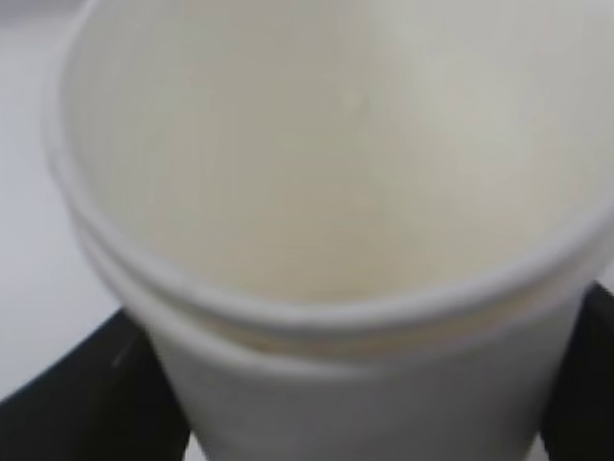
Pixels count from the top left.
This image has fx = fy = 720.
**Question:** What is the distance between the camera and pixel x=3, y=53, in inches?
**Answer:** Seen from the camera, pixel x=3, y=53 lies at a depth of 14.3 inches.

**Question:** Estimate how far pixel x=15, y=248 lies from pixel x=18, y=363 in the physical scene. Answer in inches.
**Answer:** The estimated distance from pixel x=15, y=248 to pixel x=18, y=363 is 2.0 inches.

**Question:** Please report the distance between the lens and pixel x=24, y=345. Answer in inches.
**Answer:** The z-distance from the camera to pixel x=24, y=345 is 9.3 inches.

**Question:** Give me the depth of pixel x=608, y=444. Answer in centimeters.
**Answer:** Pixel x=608, y=444 is at a depth of 9.2 centimeters.

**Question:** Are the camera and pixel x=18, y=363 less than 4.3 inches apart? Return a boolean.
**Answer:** False

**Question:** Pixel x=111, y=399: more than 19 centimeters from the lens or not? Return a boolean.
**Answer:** False

